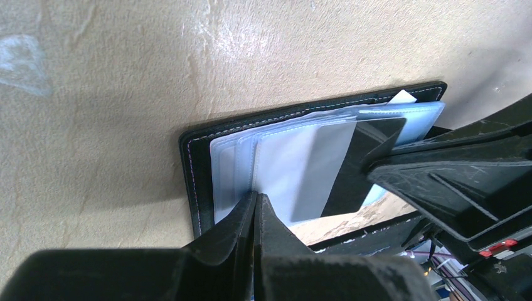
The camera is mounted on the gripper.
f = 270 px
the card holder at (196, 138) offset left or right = left 0.022 metres
